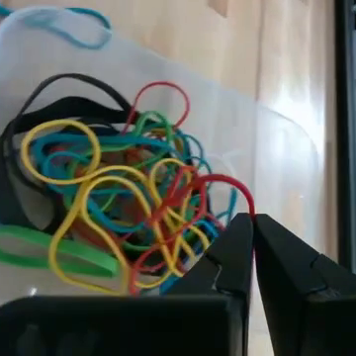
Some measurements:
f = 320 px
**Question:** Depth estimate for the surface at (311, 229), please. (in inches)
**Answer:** 12.9 inches.

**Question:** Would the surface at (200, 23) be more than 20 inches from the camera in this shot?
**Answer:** No.

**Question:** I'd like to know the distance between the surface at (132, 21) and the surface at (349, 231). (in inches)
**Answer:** 11.9 inches.

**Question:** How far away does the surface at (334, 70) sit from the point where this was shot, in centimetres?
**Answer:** 40.3 centimetres.

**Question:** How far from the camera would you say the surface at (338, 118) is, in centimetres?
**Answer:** 38.4 centimetres.

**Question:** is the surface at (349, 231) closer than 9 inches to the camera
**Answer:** No.

